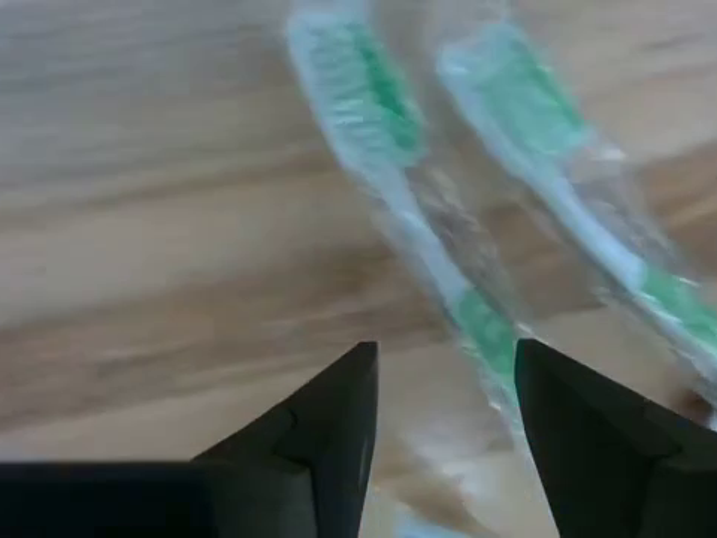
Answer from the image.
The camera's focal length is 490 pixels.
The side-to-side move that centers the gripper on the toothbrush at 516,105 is 1.2 centimeters to the right.
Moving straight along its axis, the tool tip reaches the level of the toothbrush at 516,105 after 0.9 centimeters.
